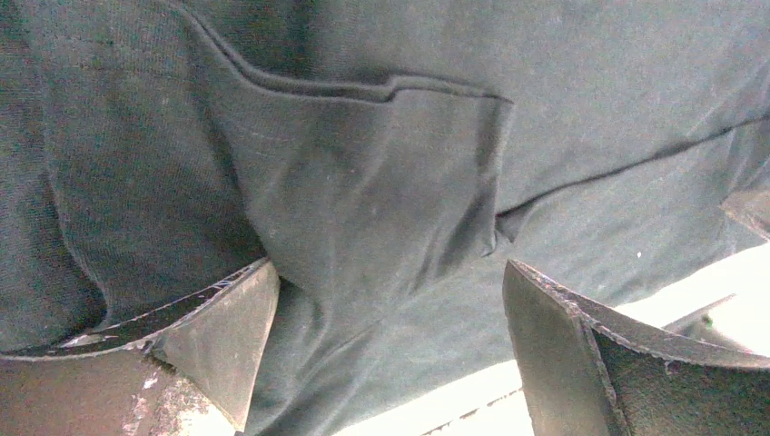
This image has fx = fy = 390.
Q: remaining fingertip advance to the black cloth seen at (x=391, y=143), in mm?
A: Around 31 millimetres.
